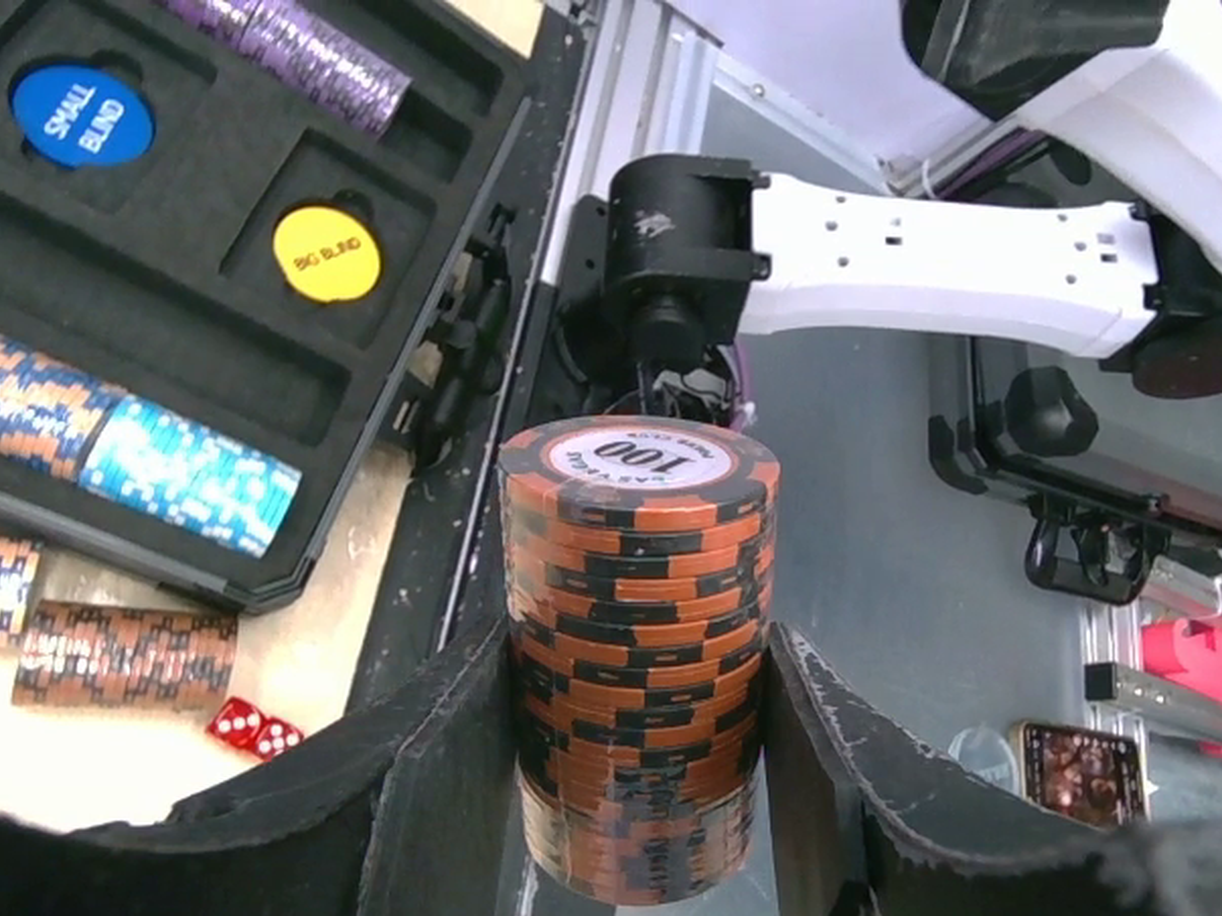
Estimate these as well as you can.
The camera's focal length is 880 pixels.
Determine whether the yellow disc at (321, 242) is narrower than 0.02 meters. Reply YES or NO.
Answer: NO.
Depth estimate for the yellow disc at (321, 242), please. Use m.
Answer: Looks like 0.409 meters.
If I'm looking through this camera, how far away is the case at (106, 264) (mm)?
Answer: Close to 352 millimeters.
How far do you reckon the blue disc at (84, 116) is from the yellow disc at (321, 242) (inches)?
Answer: Roughly 4.0 inches.
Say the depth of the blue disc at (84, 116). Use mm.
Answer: I'd say 365 millimeters.
